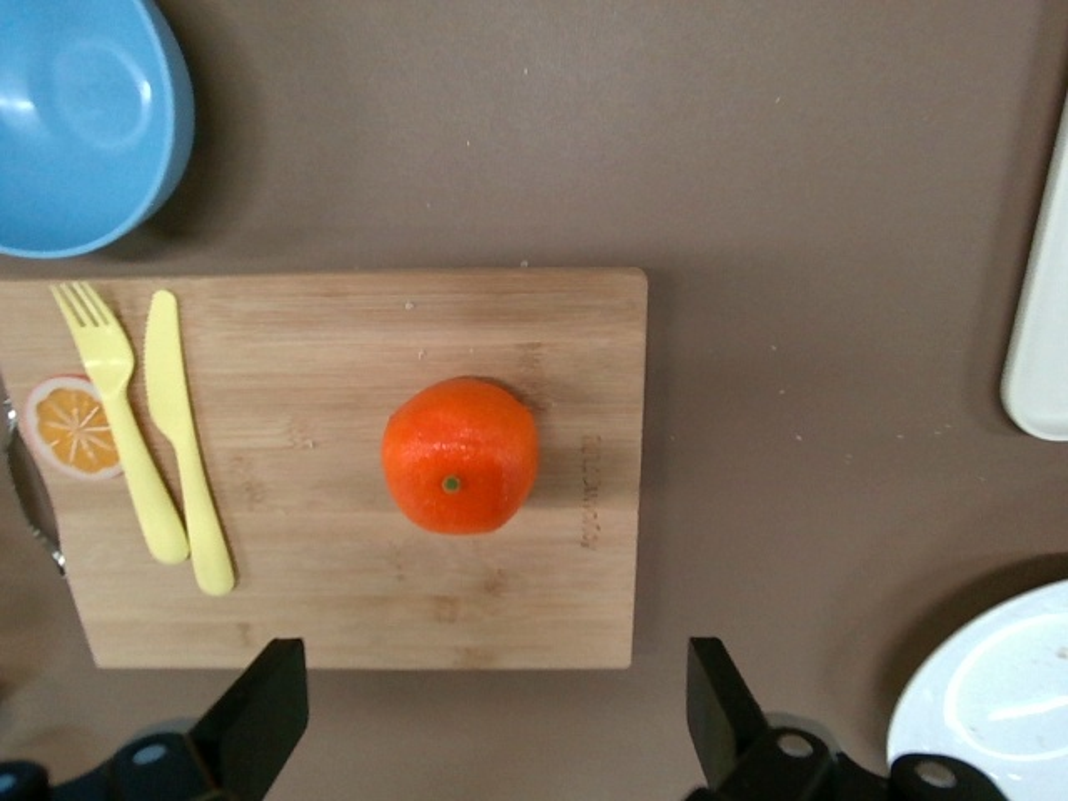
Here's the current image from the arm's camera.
Query: From this photo, how wide is the orange at pixel (x=461, y=441)? Answer in m. Just the number.
Result: 0.071
Query: The cutting board at pixel (x=302, y=362) — depth? Answer in m. Just the number.
Result: 0.324
Query: please estimate depth for the orange at pixel (x=461, y=441)
Answer in m. Just the number.
Result: 0.280
Query: At what distance from the camera does the white plate at pixel (x=985, y=701) appear? Answer in m. Just the number.
Result: 0.407
